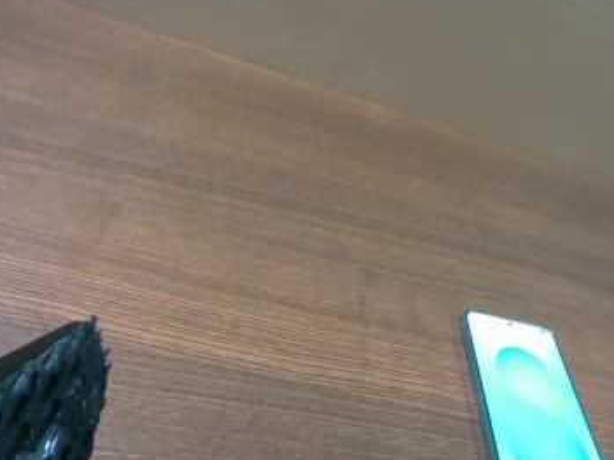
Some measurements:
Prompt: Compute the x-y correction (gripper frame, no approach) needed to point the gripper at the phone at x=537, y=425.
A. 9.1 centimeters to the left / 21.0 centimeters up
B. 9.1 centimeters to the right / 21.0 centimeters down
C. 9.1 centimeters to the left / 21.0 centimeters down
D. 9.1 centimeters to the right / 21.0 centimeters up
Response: B. 9.1 centimeters to the right / 21.0 centimeters down

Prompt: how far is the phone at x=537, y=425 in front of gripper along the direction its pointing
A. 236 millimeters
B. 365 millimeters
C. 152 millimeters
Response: C. 152 millimeters

